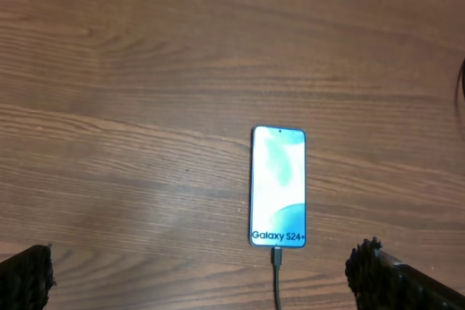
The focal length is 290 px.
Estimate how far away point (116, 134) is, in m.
0.370
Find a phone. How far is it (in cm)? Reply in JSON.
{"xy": [278, 230], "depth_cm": 37.3}
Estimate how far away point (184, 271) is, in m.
0.354
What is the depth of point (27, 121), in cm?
35.7
